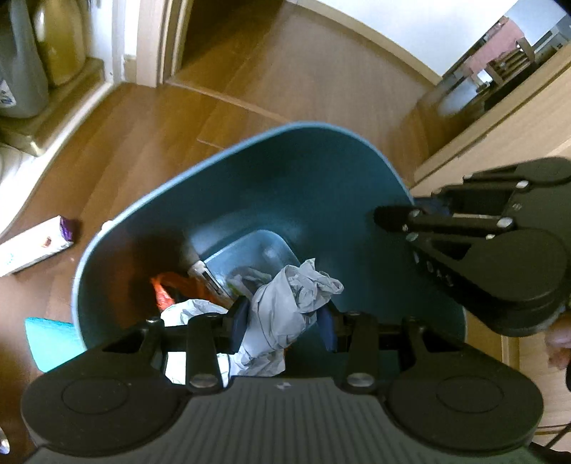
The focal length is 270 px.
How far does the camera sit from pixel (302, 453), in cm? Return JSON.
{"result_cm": 3.7}
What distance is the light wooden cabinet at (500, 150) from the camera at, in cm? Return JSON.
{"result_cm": 38.8}
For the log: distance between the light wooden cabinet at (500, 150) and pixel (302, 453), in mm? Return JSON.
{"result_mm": 614}
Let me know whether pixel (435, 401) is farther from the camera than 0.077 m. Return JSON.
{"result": false}
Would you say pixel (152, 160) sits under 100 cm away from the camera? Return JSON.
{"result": true}
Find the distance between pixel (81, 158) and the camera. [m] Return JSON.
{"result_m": 0.398}
